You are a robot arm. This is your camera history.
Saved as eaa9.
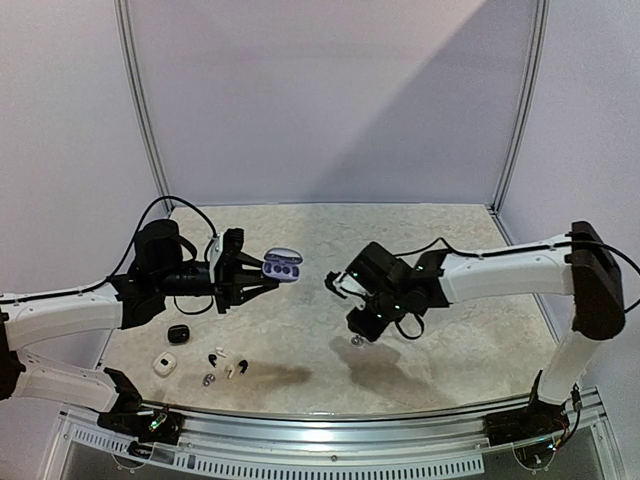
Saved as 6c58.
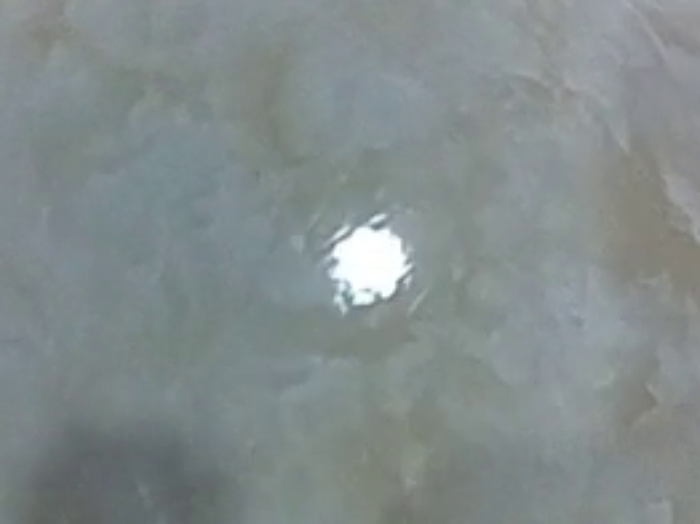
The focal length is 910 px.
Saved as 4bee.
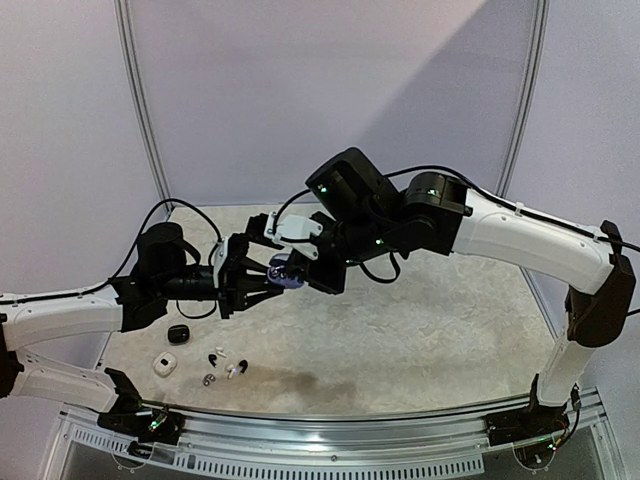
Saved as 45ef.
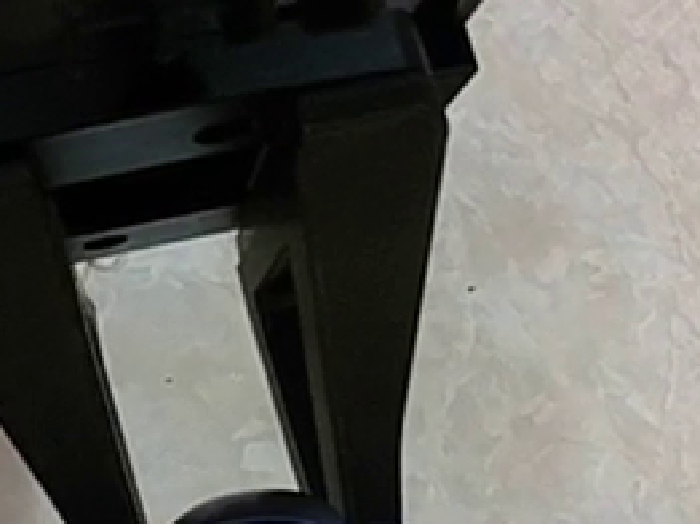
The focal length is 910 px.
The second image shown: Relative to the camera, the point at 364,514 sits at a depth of 15.6 cm.
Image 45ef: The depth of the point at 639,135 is 52.8 cm.
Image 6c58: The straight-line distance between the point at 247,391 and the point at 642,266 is 7.8 cm.
